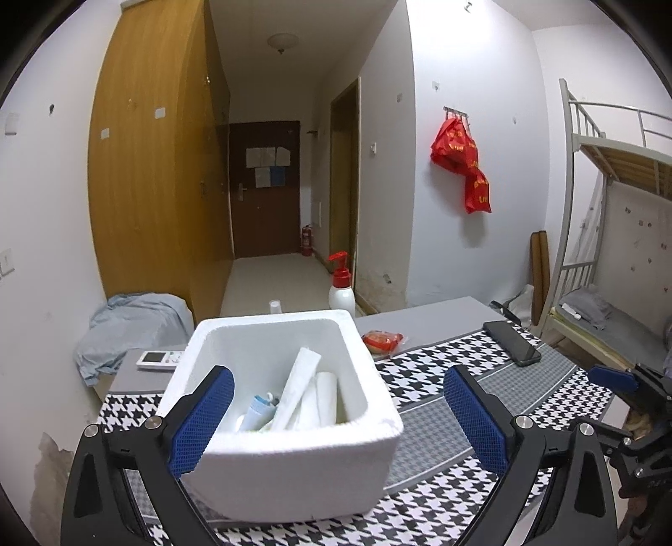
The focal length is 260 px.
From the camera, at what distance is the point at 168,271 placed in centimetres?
118.7

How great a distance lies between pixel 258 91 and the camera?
280.7 cm

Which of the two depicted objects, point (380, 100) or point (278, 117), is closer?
point (380, 100)

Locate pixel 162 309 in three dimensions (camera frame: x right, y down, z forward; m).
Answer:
(-0.882, 0.085, 1.087)

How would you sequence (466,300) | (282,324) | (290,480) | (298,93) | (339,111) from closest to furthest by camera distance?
(290,480), (282,324), (466,300), (339,111), (298,93)

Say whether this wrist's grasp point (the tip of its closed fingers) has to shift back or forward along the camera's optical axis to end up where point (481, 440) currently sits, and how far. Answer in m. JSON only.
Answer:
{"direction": "back", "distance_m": 0.058}

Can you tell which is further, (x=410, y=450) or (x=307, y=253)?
(x=307, y=253)

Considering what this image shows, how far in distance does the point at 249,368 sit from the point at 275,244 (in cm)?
373.0

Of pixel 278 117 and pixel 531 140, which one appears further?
pixel 278 117

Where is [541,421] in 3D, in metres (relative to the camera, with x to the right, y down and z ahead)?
(0.325, 0.207, 0.278)

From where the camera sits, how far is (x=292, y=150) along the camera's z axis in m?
3.345

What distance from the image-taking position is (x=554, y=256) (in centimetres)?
178.1

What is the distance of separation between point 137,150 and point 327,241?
2.382 m

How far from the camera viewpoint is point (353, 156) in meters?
2.124

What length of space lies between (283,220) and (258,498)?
12.643ft

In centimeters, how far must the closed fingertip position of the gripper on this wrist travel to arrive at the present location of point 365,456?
7.6

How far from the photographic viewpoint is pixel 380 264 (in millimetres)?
1854

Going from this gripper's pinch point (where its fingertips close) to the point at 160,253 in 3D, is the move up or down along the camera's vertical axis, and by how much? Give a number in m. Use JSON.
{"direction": "up", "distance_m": 0.243}

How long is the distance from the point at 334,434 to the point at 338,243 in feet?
9.470

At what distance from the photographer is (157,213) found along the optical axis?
3.452 feet

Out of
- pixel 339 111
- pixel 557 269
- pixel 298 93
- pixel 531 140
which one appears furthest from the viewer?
pixel 298 93

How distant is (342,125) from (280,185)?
57.28 inches

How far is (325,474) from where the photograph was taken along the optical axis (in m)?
0.146

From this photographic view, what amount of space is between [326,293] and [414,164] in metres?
1.598

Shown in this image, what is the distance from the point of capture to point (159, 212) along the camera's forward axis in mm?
1055

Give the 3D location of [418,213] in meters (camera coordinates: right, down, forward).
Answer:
(0.460, -0.450, 1.380)

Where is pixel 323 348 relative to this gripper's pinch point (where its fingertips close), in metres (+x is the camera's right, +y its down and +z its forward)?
(-0.016, 0.029, 0.156)
